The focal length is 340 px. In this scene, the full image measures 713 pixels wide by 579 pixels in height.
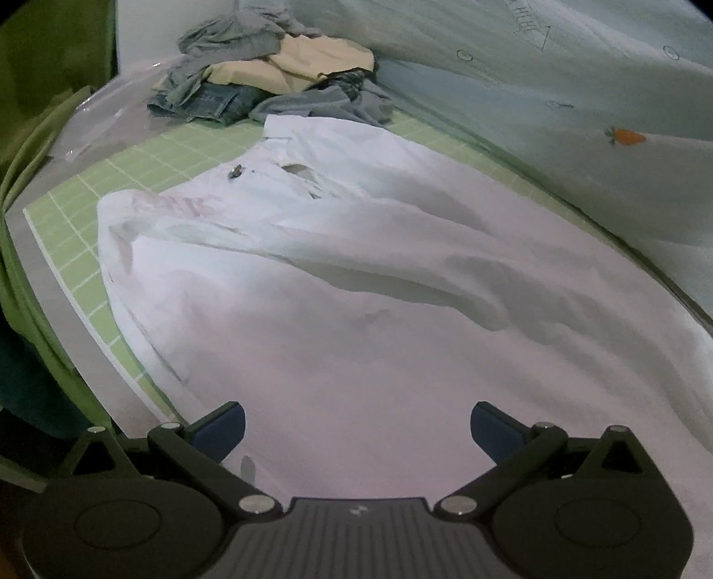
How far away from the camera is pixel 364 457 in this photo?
18.2 cm

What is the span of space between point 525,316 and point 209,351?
0.235 m

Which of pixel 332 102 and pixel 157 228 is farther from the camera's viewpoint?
pixel 332 102

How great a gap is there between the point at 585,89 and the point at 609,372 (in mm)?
446

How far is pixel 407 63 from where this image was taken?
579 millimetres

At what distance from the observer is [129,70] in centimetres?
46.3

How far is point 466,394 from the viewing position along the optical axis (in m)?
0.222

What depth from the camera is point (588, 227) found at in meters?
0.510

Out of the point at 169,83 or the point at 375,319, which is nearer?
the point at 375,319

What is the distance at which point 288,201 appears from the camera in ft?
0.983

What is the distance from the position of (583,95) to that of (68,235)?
0.726 meters

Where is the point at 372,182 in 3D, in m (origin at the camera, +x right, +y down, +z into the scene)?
(0.016, -0.108, 0.335)

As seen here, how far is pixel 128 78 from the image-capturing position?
1.500 ft

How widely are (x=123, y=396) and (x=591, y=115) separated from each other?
692 millimetres

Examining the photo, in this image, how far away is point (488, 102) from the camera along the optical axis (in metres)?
0.531

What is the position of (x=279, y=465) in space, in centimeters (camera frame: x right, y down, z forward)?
(-4.3, 9.6, 16.8)

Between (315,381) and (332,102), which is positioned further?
(332,102)

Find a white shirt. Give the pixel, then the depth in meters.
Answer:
[367, 284], 0.256 meters

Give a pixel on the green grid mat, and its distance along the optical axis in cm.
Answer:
(84,207), 28.4 cm
